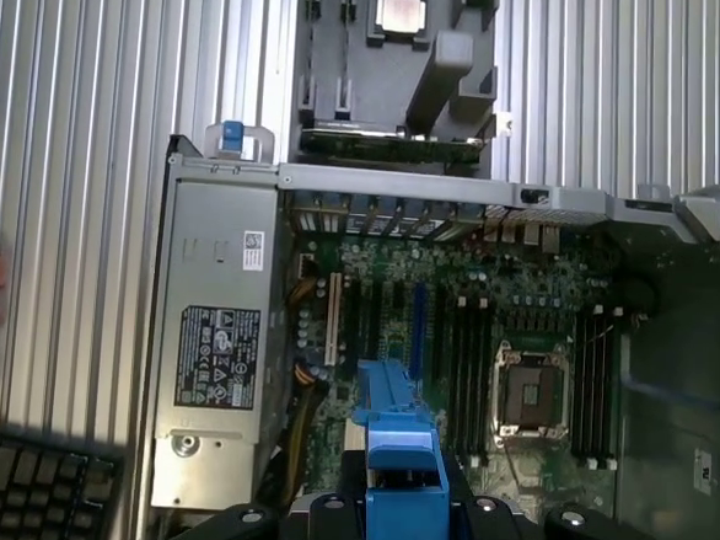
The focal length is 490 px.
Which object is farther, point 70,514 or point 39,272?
point 39,272

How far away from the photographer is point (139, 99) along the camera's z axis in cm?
48.4

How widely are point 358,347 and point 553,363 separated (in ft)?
0.627

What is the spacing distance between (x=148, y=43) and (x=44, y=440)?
1.310 ft

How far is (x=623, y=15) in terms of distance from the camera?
0.529 metres

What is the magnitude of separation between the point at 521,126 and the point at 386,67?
0.154 meters

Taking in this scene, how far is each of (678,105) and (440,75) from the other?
32.4 cm

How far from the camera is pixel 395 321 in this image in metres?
0.463

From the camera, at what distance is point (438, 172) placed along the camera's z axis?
1.612 feet

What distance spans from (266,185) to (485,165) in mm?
269

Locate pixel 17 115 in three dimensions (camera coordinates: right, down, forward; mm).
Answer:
(-340, -154, 478)

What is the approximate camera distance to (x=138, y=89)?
485 mm

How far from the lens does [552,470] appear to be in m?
0.462

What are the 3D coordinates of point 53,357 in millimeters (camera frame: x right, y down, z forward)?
(-298, 85, 465)

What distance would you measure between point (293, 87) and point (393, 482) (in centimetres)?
44.9

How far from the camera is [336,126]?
41.5 cm

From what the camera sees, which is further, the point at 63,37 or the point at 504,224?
the point at 63,37

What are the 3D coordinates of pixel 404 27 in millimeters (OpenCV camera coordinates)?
(45, -243, 487)

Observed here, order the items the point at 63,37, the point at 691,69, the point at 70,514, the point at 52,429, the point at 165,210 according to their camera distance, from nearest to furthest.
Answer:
the point at 165,210 → the point at 70,514 → the point at 52,429 → the point at 63,37 → the point at 691,69

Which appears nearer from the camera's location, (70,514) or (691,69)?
(70,514)

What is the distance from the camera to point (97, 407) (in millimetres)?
459

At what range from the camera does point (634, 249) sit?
42.4 centimetres

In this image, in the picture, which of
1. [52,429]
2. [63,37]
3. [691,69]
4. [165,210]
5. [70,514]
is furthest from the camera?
[691,69]
